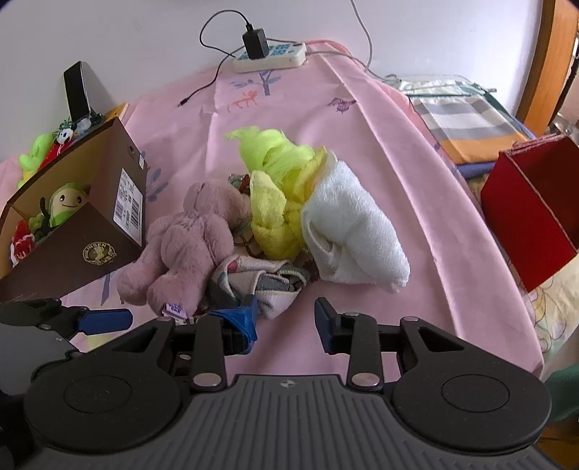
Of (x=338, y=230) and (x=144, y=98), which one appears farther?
(x=144, y=98)

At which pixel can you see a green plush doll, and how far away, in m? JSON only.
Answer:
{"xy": [67, 203], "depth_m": 0.322}

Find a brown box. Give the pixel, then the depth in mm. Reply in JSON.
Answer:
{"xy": [91, 250], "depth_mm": 258}

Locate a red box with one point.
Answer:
[532, 213]

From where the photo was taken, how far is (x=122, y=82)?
54.9 centimetres

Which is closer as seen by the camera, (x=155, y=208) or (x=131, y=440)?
(x=131, y=440)

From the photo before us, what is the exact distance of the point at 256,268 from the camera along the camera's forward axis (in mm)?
225

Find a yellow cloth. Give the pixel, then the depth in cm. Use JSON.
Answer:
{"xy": [271, 217], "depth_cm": 24.5}

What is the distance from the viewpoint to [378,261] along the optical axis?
8.41 inches

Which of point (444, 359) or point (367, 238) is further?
point (367, 238)

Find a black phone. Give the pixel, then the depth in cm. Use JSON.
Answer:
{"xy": [77, 92], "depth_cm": 47.2}

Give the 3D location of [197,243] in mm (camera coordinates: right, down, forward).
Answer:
(-80, 6, 228)

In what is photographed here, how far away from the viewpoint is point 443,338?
0.071 m

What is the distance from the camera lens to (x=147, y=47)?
19.54 inches

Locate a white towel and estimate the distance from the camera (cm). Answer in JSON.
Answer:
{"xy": [355, 231], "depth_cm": 21.9}

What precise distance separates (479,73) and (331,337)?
3.710ft

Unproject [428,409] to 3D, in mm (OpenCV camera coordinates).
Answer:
(30, 37, 43)

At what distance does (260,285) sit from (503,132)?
0.631 meters

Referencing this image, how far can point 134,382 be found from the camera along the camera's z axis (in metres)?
0.049

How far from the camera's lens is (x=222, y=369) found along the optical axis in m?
0.061

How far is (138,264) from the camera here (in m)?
0.224

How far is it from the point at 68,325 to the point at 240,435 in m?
0.161

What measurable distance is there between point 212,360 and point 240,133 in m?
0.287
